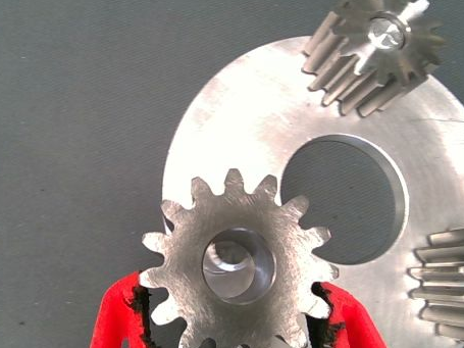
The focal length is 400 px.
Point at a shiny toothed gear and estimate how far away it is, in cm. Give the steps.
Pixel: (262, 235)
Edge pixels: (159, 324), (300, 228)
Size in the image = √((300 - 159)² + (324 - 228)²) = 171 px
Real size ≈ 3.6 cm
Distance from the camera = focal length · real size / size in the image = 400 · 3.6 / 171 = 8.4 cm
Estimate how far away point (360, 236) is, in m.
0.15
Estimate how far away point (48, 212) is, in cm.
14.0
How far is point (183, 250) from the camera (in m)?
0.08
